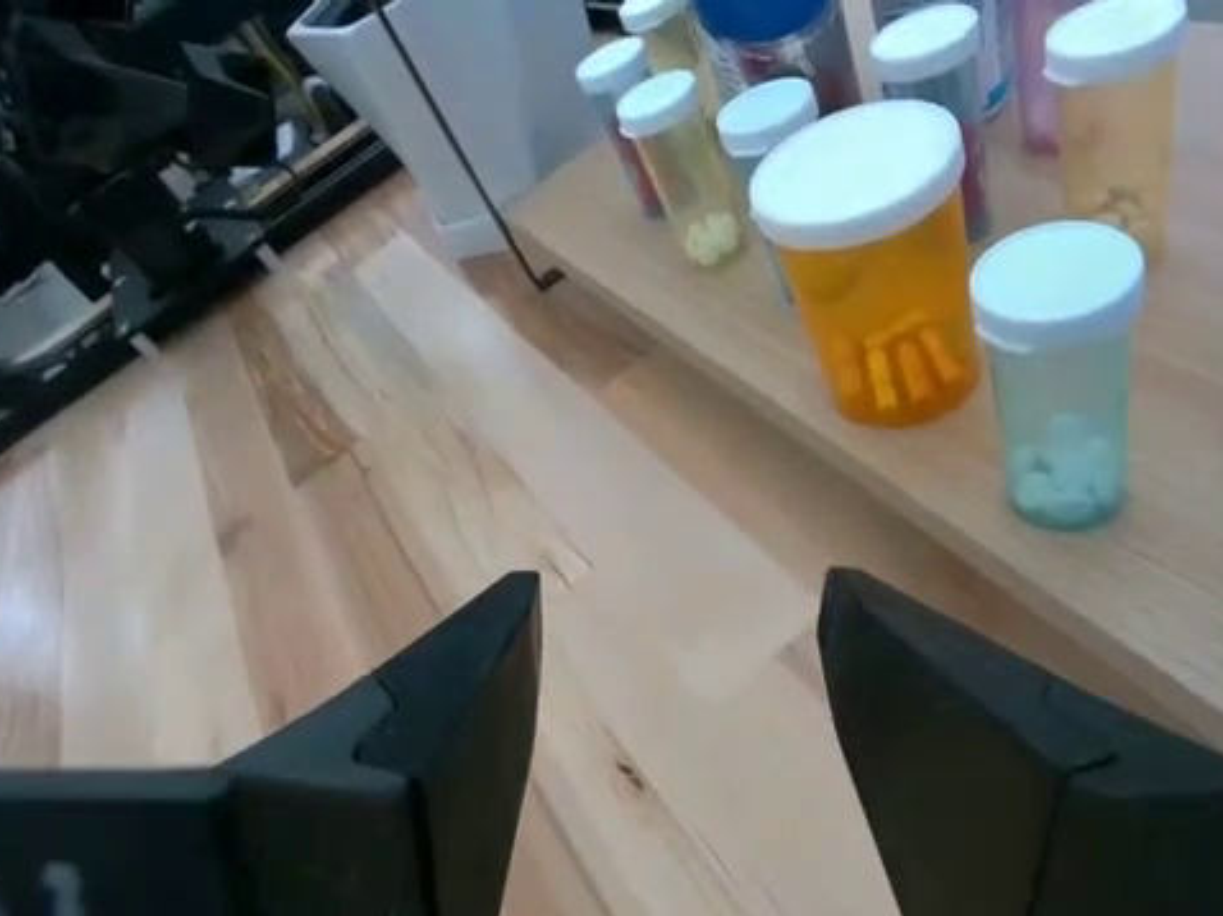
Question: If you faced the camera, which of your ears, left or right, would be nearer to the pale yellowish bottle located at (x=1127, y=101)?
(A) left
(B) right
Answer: (A) left

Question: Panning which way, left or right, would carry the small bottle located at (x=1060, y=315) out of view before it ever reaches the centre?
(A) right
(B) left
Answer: (B) left

